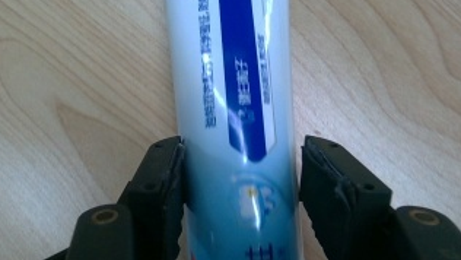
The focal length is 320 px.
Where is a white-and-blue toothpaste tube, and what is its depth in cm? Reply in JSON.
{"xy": [228, 2], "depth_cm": 8.9}
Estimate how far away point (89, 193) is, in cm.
13.2
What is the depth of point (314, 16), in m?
0.13
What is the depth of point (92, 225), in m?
0.06
